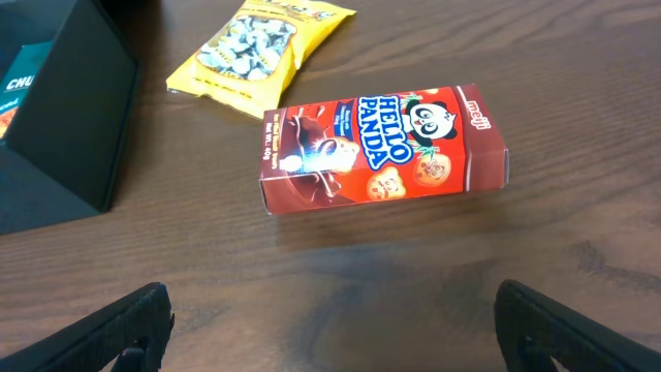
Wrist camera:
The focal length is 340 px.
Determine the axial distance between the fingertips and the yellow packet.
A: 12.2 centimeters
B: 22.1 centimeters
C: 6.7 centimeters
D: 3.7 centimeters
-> B
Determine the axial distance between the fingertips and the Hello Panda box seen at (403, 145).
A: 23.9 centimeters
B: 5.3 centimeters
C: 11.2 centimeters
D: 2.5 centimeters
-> C
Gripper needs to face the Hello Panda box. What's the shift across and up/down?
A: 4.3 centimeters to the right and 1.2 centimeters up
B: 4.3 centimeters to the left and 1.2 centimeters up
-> A
